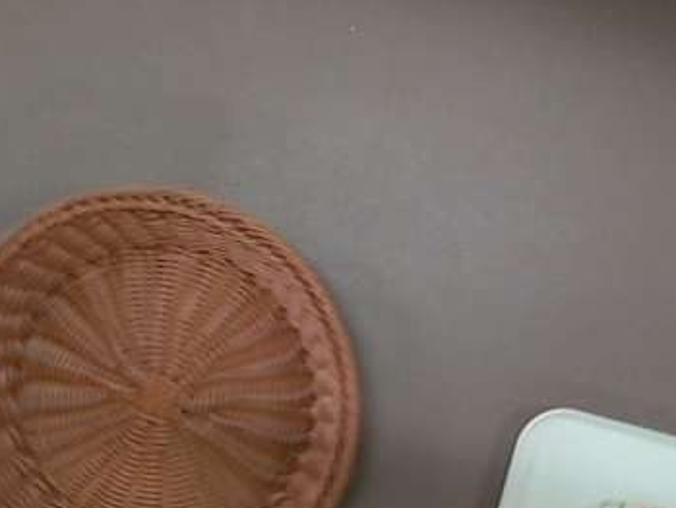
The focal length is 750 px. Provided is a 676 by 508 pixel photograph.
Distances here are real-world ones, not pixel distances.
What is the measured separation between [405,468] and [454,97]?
27.7cm

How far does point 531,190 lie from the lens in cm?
55.4

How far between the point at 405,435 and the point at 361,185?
18.8 centimetres

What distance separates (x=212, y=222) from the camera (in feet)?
1.69

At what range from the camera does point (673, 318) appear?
21.07 inches

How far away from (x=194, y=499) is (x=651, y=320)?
362 mm

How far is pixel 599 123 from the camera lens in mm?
554

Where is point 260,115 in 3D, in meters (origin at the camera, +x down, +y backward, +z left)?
(-0.100, -0.580, 0.055)

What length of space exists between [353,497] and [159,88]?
0.34 meters

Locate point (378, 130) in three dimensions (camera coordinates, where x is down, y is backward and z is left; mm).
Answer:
(-89, -570, -31)

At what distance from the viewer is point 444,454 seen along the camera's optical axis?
54.4 centimetres

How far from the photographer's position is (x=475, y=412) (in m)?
0.54

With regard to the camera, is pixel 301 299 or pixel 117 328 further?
pixel 117 328

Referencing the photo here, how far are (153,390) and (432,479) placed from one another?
0.21m

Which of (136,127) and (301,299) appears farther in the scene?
(136,127)

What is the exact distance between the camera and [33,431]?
1.851ft

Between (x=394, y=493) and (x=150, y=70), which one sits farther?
(x=150, y=70)

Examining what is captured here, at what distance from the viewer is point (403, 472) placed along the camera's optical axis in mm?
545

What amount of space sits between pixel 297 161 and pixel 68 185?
0.561ft

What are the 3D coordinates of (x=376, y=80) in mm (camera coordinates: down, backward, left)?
(-126, -573, -30)

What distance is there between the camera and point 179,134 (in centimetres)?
58.4
